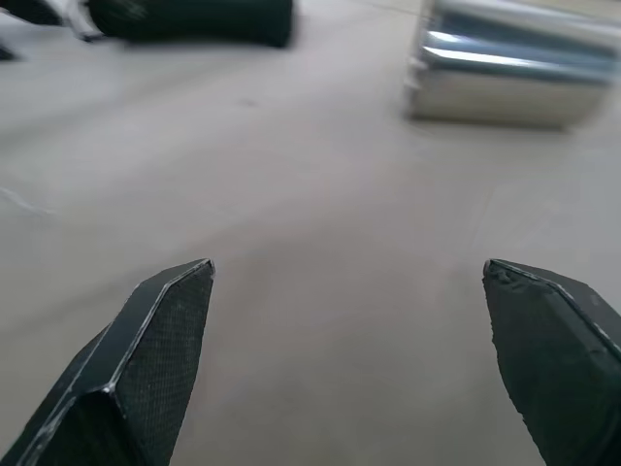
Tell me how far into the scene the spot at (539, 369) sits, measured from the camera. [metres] 0.069m
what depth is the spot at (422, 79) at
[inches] 7.2in
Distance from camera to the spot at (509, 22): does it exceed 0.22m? no
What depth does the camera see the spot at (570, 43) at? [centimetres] 17.0cm
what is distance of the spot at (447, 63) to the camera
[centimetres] 17.6cm
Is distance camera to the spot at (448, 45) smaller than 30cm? yes
